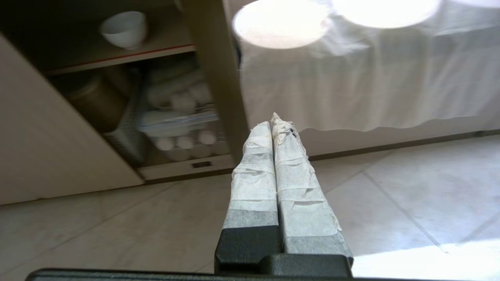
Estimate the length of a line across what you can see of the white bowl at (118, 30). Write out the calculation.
Physical span ≈ 12.1 cm
Edge pixels: (100, 30), (146, 30)
Span in the image = 146 - 100 = 46 px
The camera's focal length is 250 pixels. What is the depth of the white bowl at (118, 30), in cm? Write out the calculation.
Depth = focal length · physical span / span in the image = 250 · 12.1 / 46 = 65.8 cm
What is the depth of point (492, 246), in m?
0.721
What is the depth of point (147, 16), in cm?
77.8
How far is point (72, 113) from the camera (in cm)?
64.7
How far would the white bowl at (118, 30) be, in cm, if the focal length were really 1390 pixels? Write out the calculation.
Depth = focal length · physical span / span in the image = 1390 · 12.1 / 46 = 365.6 cm
